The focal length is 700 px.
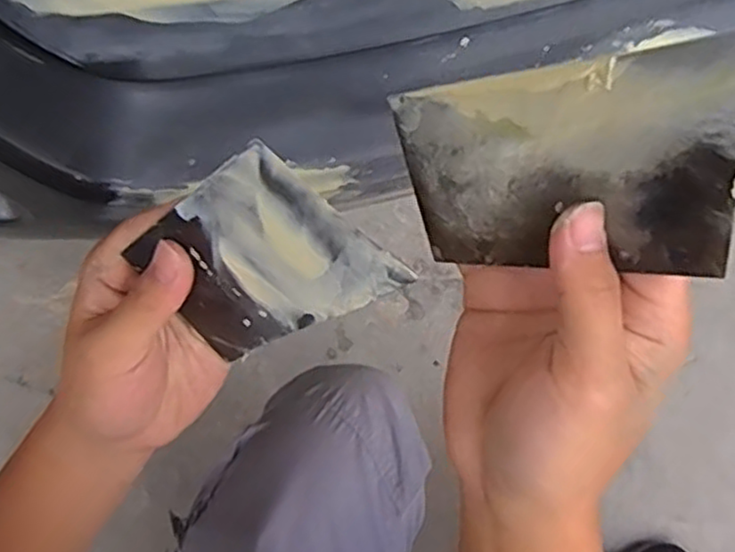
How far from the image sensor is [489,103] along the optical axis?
0.840 feet

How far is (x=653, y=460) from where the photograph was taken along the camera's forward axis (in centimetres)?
95.9

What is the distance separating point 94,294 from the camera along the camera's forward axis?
0.30 m

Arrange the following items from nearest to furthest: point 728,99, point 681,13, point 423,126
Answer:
point 728,99 < point 423,126 < point 681,13

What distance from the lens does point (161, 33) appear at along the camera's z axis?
0.32 meters

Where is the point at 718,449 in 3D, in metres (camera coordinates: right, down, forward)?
(0.451, 0.222, 0.963)

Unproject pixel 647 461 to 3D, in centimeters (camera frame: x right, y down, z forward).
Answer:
(35.9, 23.9, 96.0)

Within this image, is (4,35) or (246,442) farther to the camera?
(246,442)

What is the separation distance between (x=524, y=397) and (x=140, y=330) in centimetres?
15.1

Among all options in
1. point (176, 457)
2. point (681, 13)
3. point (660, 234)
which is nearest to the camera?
point (660, 234)

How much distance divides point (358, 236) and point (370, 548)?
44.5cm

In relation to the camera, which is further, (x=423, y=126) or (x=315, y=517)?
(x=315, y=517)

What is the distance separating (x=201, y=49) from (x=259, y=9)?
45mm

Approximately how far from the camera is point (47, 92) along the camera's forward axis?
0.34 meters

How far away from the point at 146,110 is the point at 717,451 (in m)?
0.88

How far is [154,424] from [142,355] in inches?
2.01

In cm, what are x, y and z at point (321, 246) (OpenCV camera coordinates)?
(-1.7, -1.1, 24.8)

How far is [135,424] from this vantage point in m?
0.32

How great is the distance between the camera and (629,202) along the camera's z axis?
0.24 meters

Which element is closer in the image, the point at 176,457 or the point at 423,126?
the point at 423,126

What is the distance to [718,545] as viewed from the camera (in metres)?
0.92

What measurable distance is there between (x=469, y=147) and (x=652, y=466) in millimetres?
812

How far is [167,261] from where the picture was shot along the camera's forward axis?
0.27 m
